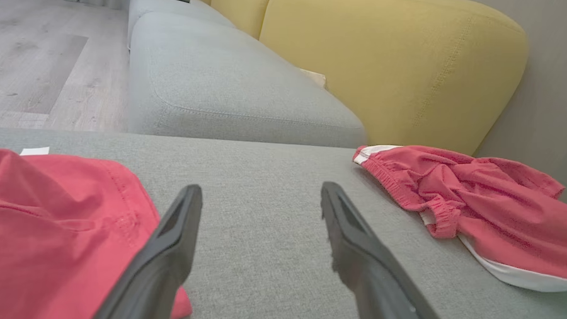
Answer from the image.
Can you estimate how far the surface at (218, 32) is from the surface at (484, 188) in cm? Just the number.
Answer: 110.5
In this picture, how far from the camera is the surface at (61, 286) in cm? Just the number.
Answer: 16.4
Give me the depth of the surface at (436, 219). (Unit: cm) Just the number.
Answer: 33.8
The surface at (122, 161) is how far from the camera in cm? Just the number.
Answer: 30.7
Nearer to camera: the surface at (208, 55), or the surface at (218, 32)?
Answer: surface at (208, 55)
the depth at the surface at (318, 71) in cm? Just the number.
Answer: 111.3
